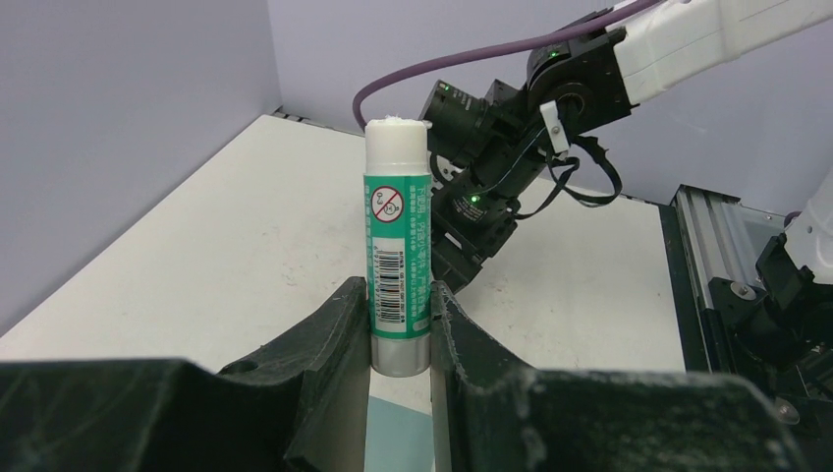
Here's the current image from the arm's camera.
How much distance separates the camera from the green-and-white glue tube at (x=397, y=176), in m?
0.112 metres
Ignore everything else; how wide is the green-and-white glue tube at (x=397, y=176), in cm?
1.7 centimetres
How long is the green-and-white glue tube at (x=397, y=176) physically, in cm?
7.4 centimetres
